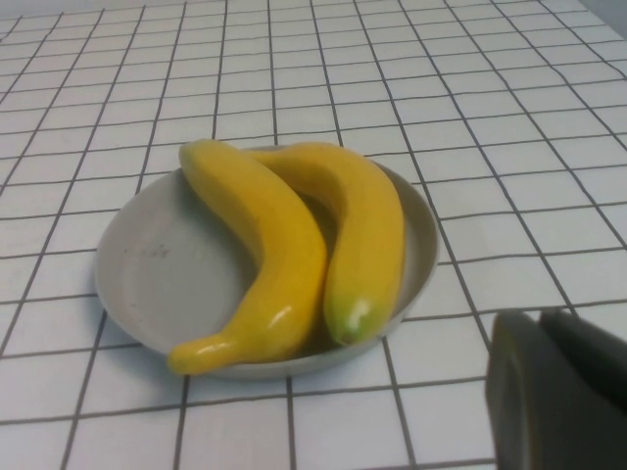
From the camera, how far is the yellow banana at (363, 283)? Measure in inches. It's roughly 10.1in from the lens.
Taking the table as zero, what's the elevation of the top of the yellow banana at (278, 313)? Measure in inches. Its top is 1.8in up.
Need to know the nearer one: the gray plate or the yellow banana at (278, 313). That's the yellow banana.
